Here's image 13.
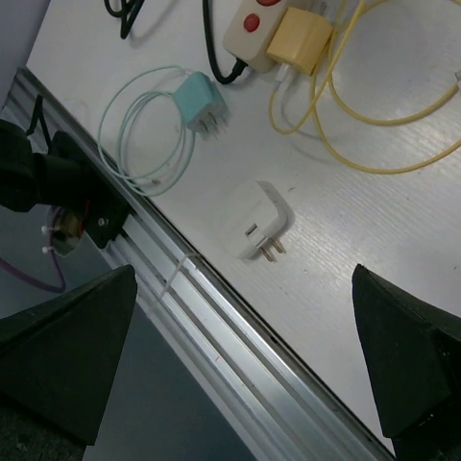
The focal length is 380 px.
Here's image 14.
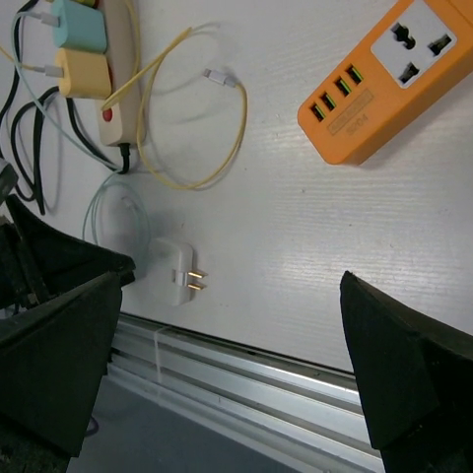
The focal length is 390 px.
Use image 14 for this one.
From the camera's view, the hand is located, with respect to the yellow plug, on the right.
